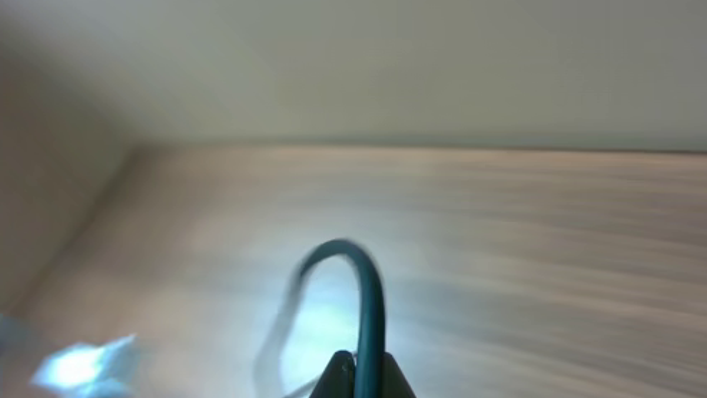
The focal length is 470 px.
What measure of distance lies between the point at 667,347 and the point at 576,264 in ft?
0.330

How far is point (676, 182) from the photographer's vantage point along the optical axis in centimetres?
43.6

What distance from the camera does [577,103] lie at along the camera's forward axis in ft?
1.516

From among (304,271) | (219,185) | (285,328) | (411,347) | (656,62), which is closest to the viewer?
(656,62)

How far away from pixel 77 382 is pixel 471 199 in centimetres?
40.6

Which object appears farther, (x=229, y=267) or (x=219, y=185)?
(x=219, y=185)

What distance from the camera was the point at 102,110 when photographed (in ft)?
2.906

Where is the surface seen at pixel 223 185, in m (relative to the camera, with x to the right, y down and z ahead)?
(-0.207, -0.022, 0.750)

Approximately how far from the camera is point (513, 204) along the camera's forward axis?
19.75 inches

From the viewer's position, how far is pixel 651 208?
0.433 m

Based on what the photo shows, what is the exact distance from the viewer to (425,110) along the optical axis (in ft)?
1.827

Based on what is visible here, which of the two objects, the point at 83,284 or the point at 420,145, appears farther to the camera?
the point at 83,284

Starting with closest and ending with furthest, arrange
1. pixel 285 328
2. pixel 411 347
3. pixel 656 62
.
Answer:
1. pixel 656 62
2. pixel 411 347
3. pixel 285 328

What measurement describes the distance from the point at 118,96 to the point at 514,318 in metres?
0.739

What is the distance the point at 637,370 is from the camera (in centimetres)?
36.7

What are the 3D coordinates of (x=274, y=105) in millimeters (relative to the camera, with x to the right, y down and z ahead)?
(-112, -133, 663)

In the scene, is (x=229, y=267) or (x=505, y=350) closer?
(x=505, y=350)

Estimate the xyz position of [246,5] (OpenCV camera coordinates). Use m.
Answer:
(-0.116, -0.212, 0.511)

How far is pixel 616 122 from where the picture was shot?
1.520 ft

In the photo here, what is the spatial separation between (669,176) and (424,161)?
26.6 cm

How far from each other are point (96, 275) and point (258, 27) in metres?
0.505

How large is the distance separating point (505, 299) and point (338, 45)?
1.055 feet

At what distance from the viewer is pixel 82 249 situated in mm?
829
